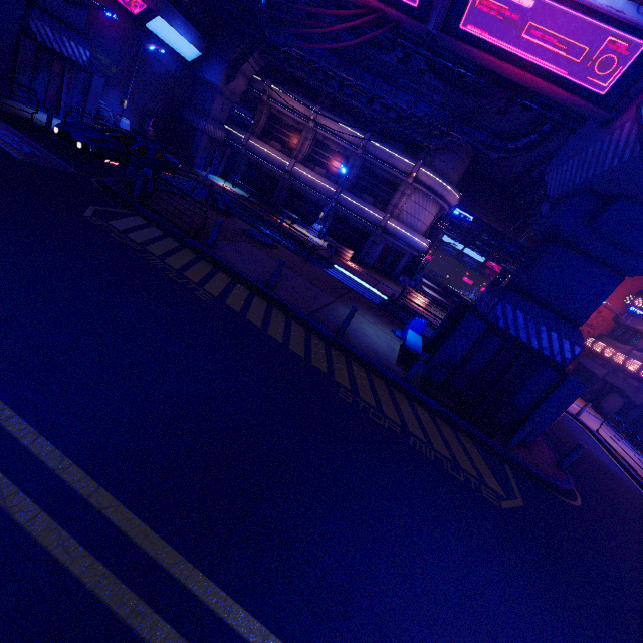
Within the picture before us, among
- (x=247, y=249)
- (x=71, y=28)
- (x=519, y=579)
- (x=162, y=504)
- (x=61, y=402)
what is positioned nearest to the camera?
(x=162, y=504)

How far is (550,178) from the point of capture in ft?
37.4

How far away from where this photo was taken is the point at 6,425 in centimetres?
356

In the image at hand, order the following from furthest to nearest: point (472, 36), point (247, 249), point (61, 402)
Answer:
point (247, 249), point (472, 36), point (61, 402)

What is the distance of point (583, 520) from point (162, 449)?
1078cm

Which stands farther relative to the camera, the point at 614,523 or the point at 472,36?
the point at 614,523

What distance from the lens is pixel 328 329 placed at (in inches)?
419

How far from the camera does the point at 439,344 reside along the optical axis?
1226 cm

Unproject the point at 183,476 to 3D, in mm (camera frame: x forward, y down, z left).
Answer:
(4082, 1971, 1754)

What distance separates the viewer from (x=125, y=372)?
5039mm

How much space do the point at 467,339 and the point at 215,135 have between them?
2836cm

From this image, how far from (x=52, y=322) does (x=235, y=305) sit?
4358 millimetres

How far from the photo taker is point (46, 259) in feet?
21.2

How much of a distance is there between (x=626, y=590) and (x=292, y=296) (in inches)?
439

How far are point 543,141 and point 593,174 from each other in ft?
37.3

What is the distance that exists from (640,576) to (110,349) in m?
12.7

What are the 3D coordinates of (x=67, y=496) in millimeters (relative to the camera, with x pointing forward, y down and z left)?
(3287, 1793, 2594)

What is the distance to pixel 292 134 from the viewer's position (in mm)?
29234

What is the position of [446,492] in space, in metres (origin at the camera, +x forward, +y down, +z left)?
(6.61, 3.52, -2.57)

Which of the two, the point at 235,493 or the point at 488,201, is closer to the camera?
the point at 235,493

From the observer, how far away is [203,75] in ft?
84.9

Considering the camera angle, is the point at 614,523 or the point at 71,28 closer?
the point at 614,523

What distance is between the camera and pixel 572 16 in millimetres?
6883
